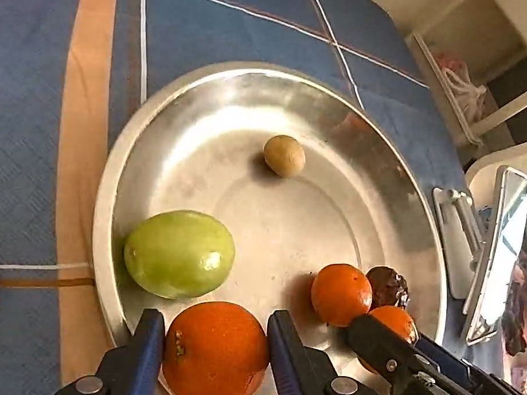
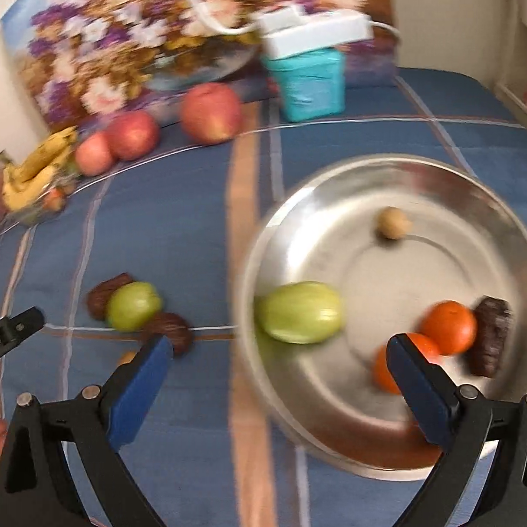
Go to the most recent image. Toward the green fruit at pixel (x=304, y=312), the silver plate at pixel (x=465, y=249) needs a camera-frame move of 134 mm left, 38 mm down and 27 mm back.
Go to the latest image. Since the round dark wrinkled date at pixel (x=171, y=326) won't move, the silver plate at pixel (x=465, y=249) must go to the left in the image to meet it.
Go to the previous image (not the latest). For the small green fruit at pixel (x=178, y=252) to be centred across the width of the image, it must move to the right.
